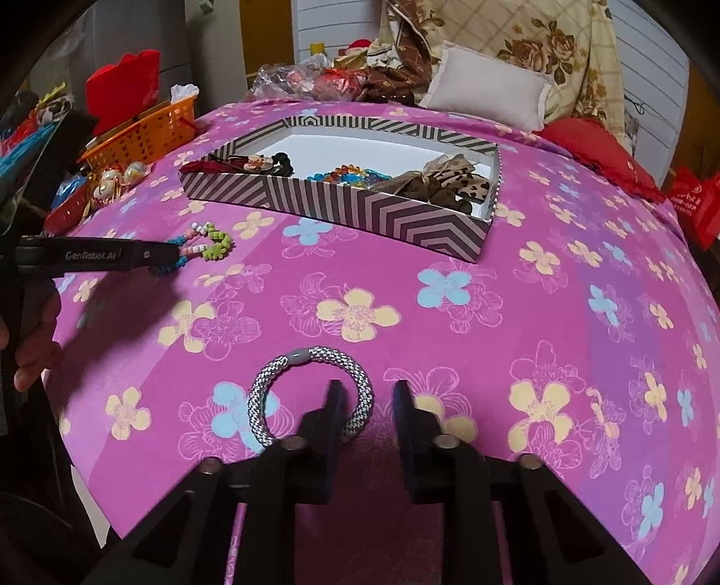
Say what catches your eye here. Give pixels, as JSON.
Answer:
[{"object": "woven silver bracelet", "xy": [270, 373]}]

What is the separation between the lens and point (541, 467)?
0.193ft

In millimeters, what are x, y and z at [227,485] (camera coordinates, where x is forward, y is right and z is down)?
(57, -35, 44)

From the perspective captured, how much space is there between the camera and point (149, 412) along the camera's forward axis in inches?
4.64

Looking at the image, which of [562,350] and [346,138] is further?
[346,138]

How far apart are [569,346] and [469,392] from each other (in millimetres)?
83

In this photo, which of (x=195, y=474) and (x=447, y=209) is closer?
(x=195, y=474)

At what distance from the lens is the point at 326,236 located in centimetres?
20.4

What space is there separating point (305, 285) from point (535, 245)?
0.637 feet

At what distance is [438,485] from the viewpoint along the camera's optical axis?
0.062 metres

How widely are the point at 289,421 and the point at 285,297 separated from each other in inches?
3.08

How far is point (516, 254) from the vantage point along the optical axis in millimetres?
194

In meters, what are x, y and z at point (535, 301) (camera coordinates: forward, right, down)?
(0.164, 0.119, -0.012)

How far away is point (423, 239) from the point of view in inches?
7.39

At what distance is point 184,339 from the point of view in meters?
0.148

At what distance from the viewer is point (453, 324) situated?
0.154 metres

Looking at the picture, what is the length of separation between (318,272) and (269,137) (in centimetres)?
31.6

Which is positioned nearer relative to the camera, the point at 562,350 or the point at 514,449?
the point at 514,449
